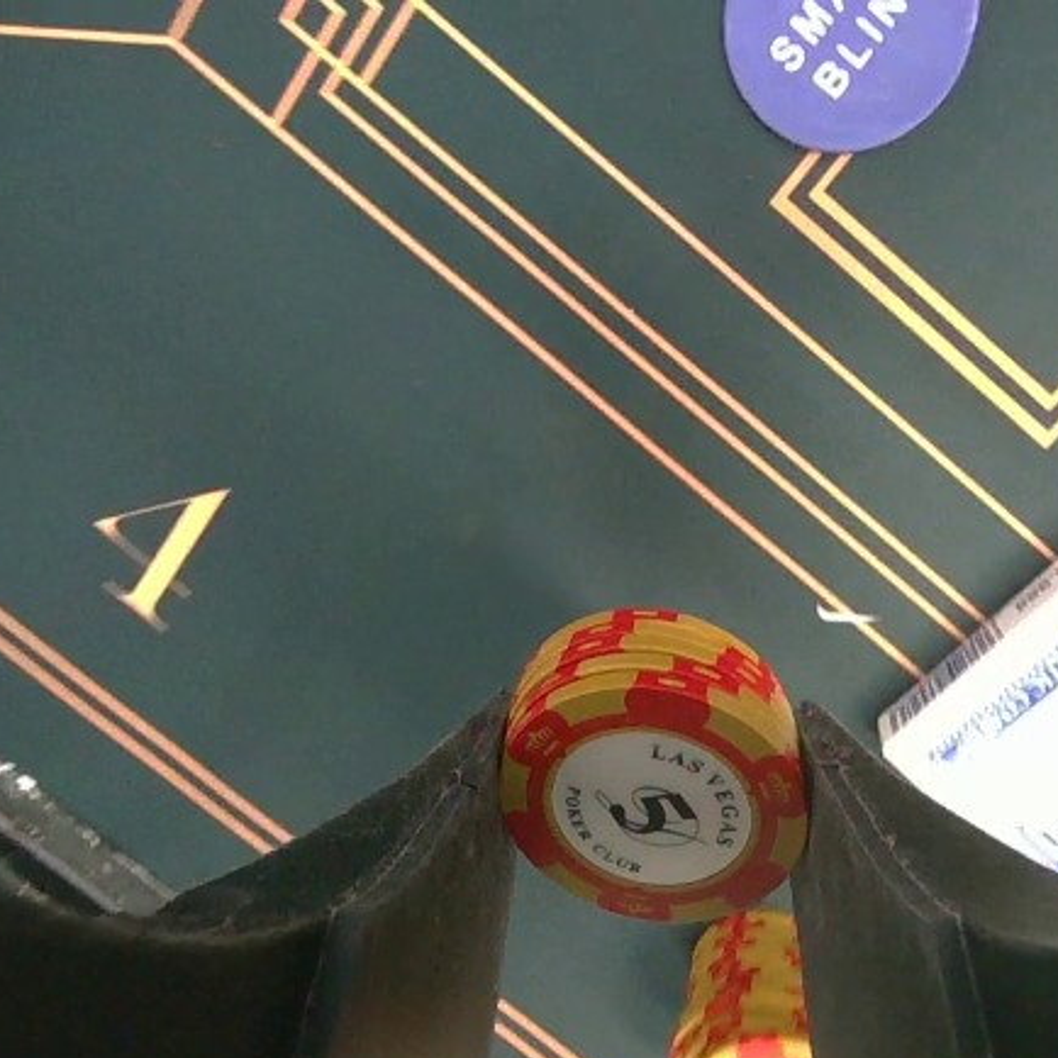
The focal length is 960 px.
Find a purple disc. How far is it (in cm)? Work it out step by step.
Pixel: (839, 74)
Edges: (732, 75), (959, 75)
Apparent span = 959 - 732 = 227 px
Actual span ~ 4.4 cm
Depth = focal length * actual span / apparent span = 960 * 4.4 / 227 = 18.6 cm
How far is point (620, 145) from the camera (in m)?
0.199
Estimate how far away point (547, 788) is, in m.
0.118
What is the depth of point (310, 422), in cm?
22.7
